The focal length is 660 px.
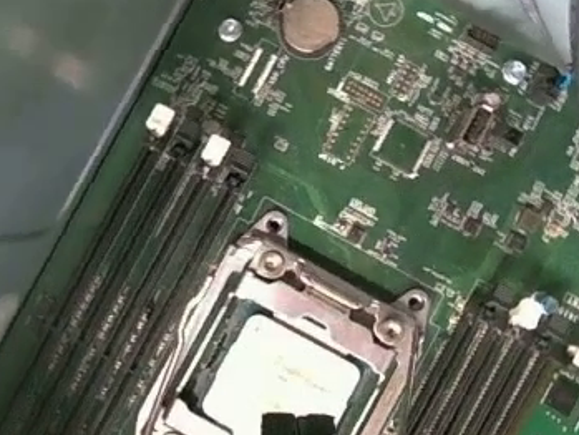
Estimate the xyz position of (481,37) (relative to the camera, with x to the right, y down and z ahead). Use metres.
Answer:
(0.066, -0.062, 0.227)

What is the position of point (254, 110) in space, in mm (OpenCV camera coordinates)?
(-12, -37, 228)

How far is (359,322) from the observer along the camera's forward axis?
0.225m

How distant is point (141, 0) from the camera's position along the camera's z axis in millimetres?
182

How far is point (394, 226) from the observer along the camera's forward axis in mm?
231

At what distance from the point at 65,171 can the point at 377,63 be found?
0.112 meters

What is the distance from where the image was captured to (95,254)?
223 millimetres

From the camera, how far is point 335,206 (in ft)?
0.755

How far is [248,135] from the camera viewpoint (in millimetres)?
228

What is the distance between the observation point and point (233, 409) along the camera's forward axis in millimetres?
221

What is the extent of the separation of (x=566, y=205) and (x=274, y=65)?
4.46 inches

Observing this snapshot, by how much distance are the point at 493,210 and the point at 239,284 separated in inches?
3.62

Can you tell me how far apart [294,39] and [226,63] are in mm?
25

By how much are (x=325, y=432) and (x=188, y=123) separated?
0.366 ft

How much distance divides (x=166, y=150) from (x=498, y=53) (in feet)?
0.396

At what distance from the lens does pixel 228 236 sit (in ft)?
0.747

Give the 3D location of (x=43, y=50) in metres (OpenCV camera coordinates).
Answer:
(-0.053, -0.036, 0.138)

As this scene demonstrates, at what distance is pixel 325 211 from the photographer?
0.230 meters
